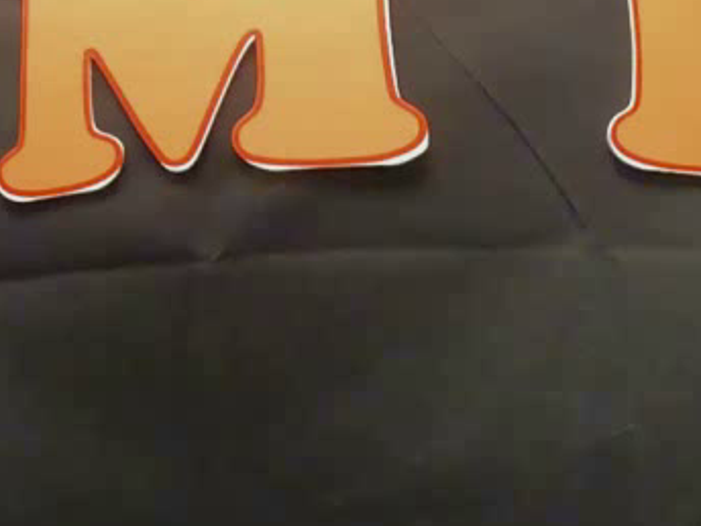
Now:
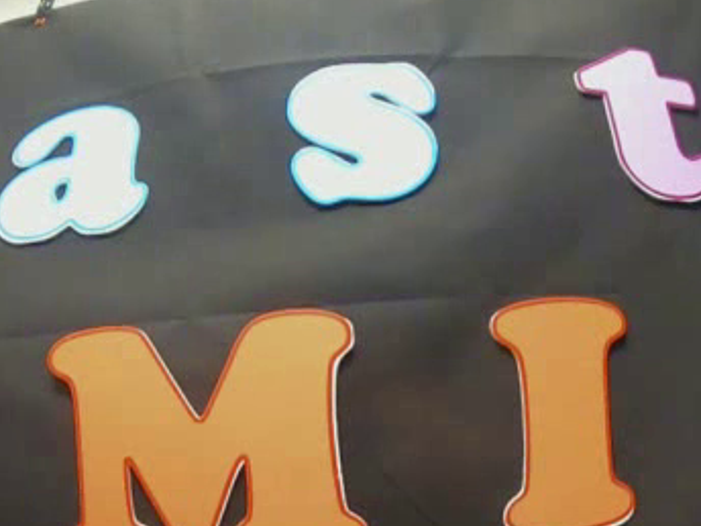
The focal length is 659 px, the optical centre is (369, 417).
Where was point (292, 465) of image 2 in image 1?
[323, 42]
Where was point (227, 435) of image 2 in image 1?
[232, 9]
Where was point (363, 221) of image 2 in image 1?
out of view
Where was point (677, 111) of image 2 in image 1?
out of view
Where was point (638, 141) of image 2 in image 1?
out of view
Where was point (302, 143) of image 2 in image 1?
out of view
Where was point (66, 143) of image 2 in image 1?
out of view
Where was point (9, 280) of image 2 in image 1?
out of view
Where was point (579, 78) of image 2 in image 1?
out of view
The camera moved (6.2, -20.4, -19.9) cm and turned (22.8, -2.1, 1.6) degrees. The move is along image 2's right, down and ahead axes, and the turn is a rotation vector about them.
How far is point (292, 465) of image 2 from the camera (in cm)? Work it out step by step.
Same point in image 1: (323, 42)
Lens distortion: too large to triangulate
Depth ≈ 75.3 cm
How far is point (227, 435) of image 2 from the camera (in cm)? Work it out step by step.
Same point in image 1: (232, 9)
Lens distortion: too large to triangulate
Depth ≈ 75.7 cm
